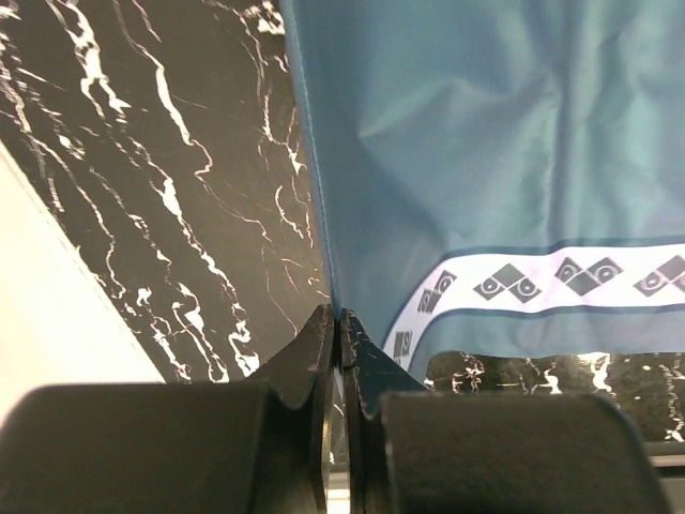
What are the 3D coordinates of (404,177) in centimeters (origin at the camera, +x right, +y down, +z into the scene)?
(3.6, -5.0, 24.9)

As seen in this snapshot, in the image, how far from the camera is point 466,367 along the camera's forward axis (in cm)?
33.0

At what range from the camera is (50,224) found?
0.34 m

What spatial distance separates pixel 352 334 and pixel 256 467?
80 millimetres

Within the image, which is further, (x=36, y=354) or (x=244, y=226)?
(x=36, y=354)

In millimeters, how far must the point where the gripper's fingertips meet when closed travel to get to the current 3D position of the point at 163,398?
117

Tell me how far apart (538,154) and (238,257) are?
217 mm

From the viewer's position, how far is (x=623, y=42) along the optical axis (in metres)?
0.21

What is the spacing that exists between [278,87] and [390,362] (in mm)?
211

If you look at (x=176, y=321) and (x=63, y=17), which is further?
(x=176, y=321)

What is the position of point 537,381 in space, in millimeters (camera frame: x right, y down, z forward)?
(151, 94, 324)

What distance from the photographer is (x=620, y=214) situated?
24.7 cm

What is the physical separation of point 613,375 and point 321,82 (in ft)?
0.96

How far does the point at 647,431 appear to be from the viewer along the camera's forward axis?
32.7 cm

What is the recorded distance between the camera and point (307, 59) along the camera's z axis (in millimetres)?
225

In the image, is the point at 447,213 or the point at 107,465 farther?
the point at 447,213

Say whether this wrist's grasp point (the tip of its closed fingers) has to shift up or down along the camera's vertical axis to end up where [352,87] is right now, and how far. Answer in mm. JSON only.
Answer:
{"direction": "up", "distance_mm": 115}

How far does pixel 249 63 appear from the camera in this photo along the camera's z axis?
0.818ft

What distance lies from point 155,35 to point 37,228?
20.0cm

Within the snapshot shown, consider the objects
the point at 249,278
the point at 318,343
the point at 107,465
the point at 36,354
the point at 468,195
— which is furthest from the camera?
the point at 36,354

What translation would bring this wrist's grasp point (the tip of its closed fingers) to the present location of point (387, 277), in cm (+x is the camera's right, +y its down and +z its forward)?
(3.0, -0.8, 12.0)

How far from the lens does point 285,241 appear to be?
1.001ft

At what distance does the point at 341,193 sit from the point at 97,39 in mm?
182

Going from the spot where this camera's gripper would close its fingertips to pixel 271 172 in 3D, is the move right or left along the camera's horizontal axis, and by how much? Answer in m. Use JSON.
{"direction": "left", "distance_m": 0.047}

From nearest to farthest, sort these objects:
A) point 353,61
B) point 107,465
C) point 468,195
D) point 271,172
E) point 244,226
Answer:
point 107,465, point 353,61, point 468,195, point 271,172, point 244,226

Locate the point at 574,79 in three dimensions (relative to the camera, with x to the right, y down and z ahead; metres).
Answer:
(0.121, -0.095, 0.217)

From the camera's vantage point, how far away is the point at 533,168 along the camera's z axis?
0.24 meters
